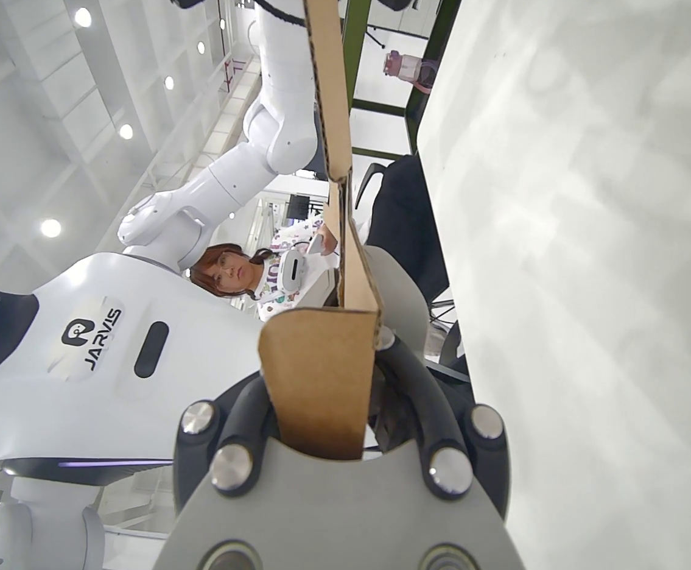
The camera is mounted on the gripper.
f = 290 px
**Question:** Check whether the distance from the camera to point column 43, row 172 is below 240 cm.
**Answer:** No.

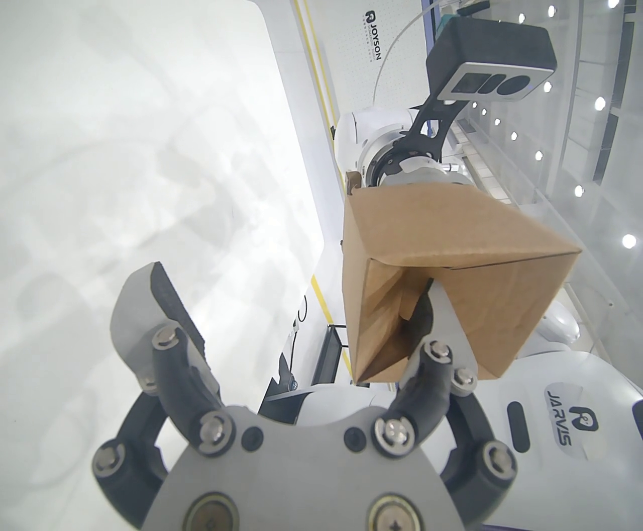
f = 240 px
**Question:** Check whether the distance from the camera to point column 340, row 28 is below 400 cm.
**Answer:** Yes.

